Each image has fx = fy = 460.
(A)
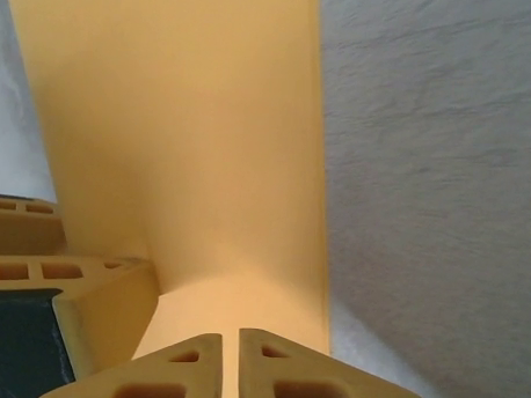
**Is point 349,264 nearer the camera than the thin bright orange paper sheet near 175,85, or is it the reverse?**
Point 349,264

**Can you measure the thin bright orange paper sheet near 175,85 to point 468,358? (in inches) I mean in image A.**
3.4 in

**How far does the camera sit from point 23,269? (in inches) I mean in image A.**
4.5 in

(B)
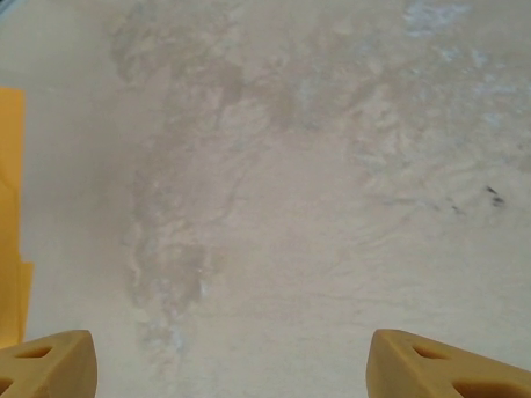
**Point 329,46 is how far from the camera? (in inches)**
10.6 in

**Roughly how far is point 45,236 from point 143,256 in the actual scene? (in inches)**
6.1 in

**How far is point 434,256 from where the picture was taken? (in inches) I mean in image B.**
8.7 in

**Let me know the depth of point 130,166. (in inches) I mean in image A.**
5.4 in

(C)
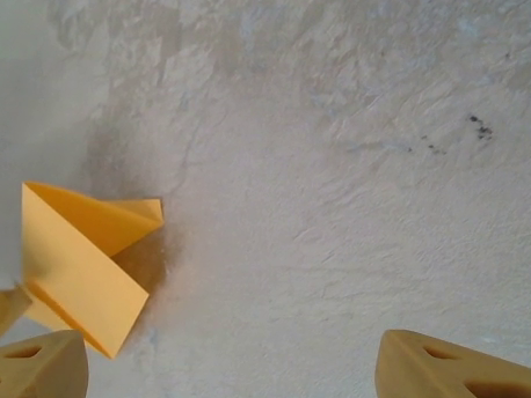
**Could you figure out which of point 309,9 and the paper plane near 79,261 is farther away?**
The paper plane near 79,261

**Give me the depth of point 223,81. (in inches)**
9.3 in

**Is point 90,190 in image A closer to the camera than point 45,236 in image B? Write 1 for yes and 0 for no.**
1

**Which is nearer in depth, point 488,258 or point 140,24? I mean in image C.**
Point 488,258

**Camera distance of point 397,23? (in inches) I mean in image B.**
9.7 in

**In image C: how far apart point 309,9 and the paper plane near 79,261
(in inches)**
7.5 in

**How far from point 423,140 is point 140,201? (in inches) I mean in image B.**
8.6 in

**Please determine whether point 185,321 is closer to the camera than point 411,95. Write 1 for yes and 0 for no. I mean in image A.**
0

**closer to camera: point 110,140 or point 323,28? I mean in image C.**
Point 323,28

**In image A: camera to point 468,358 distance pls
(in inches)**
3.2 in

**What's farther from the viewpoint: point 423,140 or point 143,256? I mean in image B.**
Point 143,256

